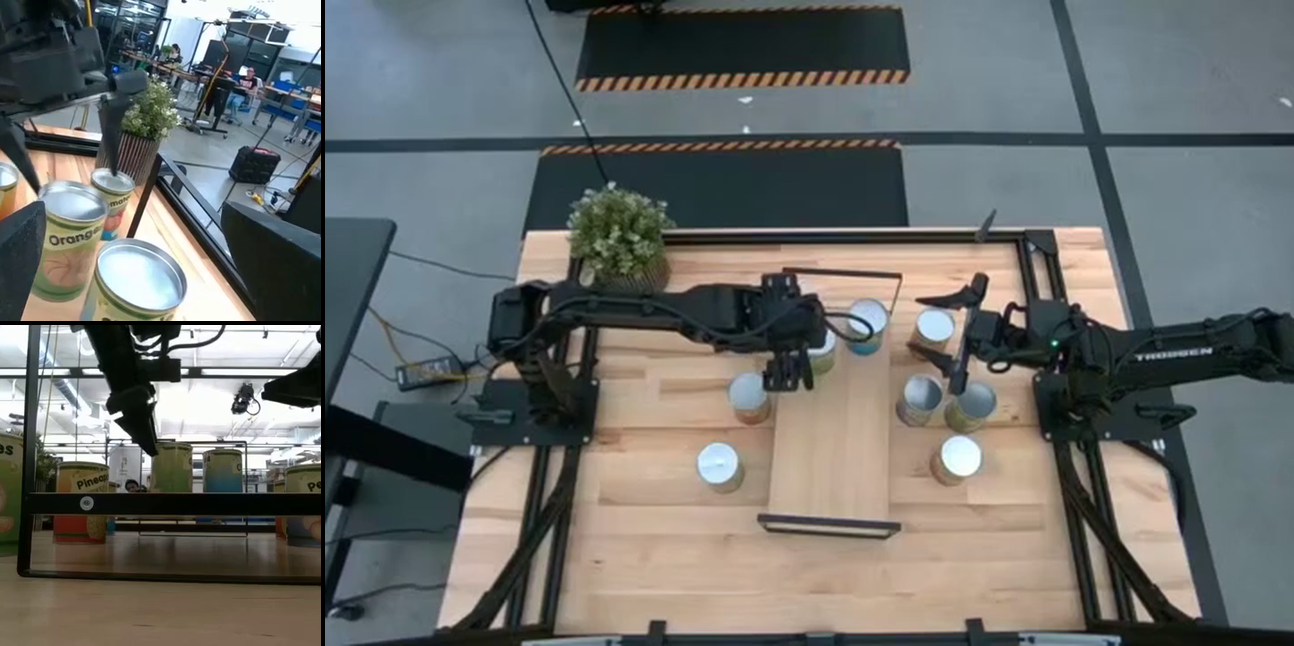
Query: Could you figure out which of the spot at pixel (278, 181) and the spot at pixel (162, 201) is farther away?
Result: The spot at pixel (278, 181)
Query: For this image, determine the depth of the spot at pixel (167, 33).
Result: 15.3 feet
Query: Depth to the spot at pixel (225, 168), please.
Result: 11.7 feet
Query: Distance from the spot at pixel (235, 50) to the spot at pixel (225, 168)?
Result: 6.3 feet
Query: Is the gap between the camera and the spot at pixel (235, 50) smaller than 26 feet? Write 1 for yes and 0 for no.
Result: 1
